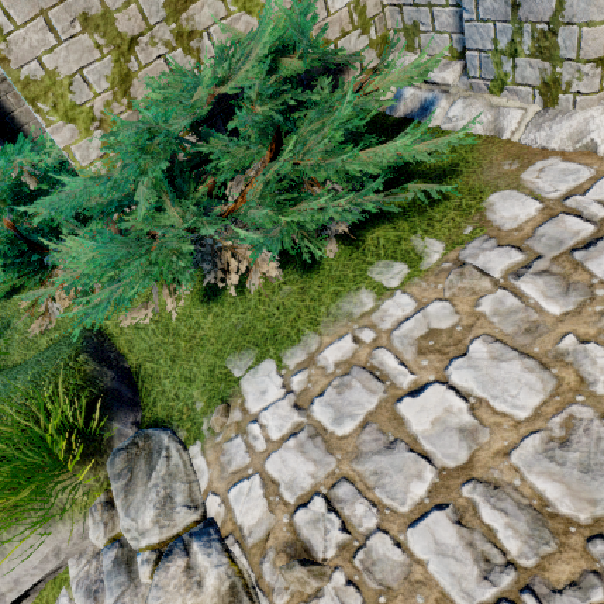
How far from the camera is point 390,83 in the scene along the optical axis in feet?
9.58

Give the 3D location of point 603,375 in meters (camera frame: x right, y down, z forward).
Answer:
(1.26, 0.32, 2.01)

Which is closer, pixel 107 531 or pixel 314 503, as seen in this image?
pixel 314 503

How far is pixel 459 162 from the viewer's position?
3.25 metres

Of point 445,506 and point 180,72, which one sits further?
point 180,72

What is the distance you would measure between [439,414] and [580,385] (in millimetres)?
586

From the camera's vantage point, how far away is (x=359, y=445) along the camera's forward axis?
88.1 inches

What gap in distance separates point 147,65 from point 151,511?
10.4ft

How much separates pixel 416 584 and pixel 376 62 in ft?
13.8

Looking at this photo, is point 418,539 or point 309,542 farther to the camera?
point 309,542

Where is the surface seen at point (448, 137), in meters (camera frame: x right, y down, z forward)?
(0.64, -0.73, 2.13)

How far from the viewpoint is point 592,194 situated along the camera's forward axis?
103 inches

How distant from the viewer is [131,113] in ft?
11.6

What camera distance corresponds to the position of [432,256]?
2.79 metres

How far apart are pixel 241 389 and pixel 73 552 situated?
5.44 ft

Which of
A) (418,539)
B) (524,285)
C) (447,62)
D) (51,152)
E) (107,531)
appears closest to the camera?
(418,539)

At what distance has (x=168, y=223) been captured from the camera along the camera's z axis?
105 inches

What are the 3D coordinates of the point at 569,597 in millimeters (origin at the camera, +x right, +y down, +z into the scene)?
(927, 1040, 1610)

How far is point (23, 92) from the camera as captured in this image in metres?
3.15

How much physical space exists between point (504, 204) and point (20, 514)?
3.61 meters

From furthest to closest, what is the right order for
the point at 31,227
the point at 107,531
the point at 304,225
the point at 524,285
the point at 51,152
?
the point at 51,152 → the point at 31,227 → the point at 107,531 → the point at 524,285 → the point at 304,225

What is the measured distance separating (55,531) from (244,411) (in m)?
1.56

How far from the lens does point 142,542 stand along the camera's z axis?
239 cm
